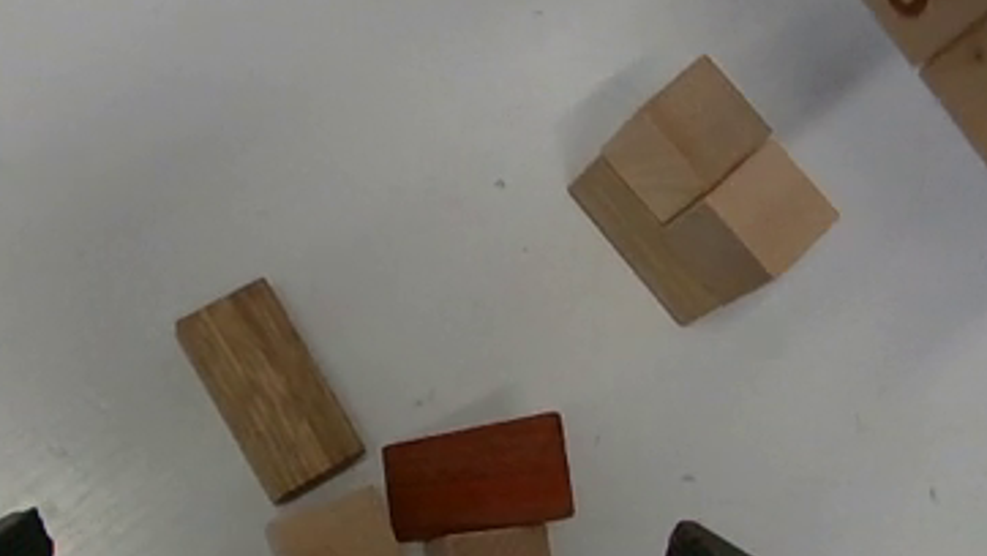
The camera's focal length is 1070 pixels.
If the reddish-brown block seen at <478, 475> should be pushed toward the oak-grained block seen at <265, 391>, do the fingers go on its right or left side in the camera image?
=> right
Scanning the image column by column from right to left, which do you reach first, the oak-grained block seen at <265, 391> or the reddish-brown block seen at <478, 475>?
=> the reddish-brown block
